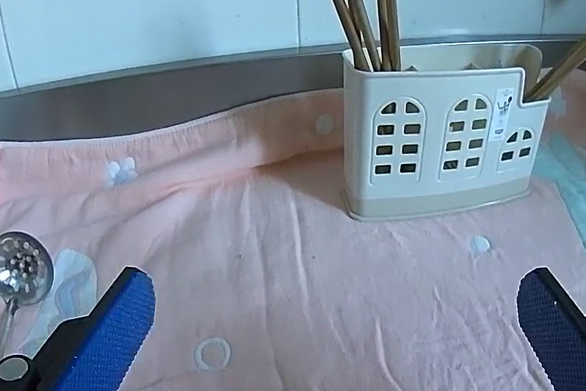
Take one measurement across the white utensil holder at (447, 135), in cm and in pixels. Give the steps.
Physical span ≈ 15.7 cm
Opposite edges: (442, 44), (450, 210)
Span in pixels = √((450 - 442)² + (210 - 44)²) = 166 px
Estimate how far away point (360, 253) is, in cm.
37.2
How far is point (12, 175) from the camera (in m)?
0.41
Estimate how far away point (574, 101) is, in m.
0.58
